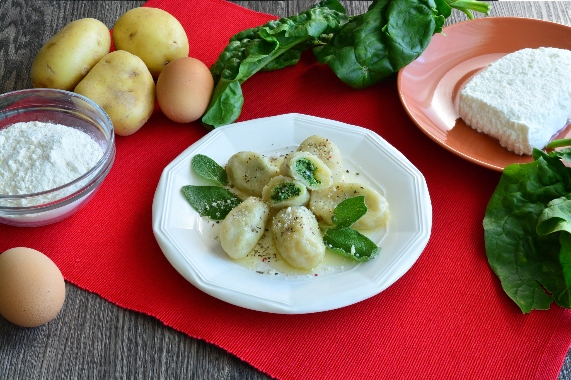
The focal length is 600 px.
Is the brown egg near (184,89)'s width bigger than 1.1 in? Yep.
Depth-wise, which is further back, the brown egg near (184,89) or the white octagonal plate near (294,289)? The brown egg.
the yellow potato near (120,90), width About 2.5 in.
What's the biggest dimension of the white octagonal plate near (294,289)? About 7.8 in.
What is the distance between the yellow potato near (120,90) and the brown egg near (184,89), measured point to point? About 2.0 in.
